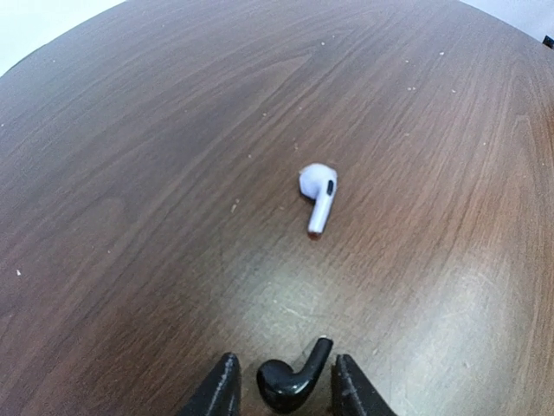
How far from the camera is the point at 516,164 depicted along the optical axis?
0.153 m

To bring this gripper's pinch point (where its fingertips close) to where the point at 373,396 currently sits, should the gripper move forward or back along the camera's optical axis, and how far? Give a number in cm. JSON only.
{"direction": "back", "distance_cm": 2.9}

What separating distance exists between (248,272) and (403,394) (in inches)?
3.10

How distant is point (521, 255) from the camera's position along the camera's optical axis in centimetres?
11.8

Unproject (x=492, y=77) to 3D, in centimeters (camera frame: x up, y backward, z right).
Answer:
(14.0, -21.8, 20.9)

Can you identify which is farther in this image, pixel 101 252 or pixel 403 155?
pixel 403 155

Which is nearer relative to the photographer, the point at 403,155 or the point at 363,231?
the point at 363,231

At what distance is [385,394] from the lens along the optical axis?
3.54 inches

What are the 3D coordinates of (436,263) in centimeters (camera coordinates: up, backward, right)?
(-2.1, -11.8, 6.9)

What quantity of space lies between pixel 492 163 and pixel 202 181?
17.6cm

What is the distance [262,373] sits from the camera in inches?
3.62

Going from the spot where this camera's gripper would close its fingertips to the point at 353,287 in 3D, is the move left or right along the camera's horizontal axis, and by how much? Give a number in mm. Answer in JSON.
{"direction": "right", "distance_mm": 27}

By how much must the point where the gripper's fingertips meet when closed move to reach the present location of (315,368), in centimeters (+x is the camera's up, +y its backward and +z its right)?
(-0.1, 0.0, 1.0)

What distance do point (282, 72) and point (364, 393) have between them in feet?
0.665

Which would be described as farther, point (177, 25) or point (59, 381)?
point (177, 25)

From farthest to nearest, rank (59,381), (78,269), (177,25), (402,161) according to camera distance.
(177,25) > (402,161) > (78,269) > (59,381)

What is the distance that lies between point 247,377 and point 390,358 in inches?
2.14

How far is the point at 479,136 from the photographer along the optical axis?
0.165 metres

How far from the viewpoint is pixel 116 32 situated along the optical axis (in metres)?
0.276

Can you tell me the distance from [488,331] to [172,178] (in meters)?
0.169

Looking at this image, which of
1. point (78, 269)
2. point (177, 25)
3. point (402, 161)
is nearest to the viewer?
point (78, 269)

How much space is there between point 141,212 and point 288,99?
0.374 feet

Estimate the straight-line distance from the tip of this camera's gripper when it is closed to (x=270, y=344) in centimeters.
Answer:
1.2

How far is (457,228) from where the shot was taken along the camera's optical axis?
127 mm

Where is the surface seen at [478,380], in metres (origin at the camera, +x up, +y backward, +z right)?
(-0.067, -0.089, 0.080)

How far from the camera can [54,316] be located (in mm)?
102

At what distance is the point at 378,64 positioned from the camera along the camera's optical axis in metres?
0.209
